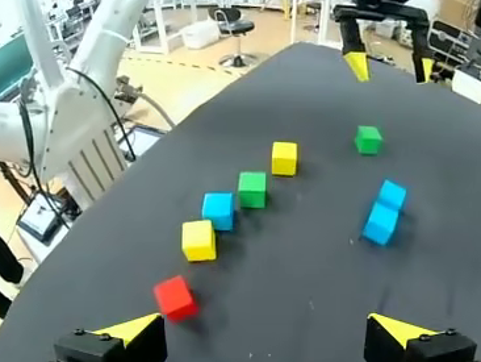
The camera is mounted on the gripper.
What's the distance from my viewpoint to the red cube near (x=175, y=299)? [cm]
The camera is 23.1 centimetres from the red cube near (x=175, y=299).

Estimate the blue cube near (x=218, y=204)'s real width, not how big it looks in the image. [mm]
About 34 millimetres across.

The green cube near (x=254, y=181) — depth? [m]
That's 0.314 metres.

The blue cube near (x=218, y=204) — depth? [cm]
About 29.3 centimetres from the camera.

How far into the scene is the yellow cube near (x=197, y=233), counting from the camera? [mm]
Looks like 272 millimetres.

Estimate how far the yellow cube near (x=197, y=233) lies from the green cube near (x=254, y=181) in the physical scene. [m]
Approximately 0.090 metres.

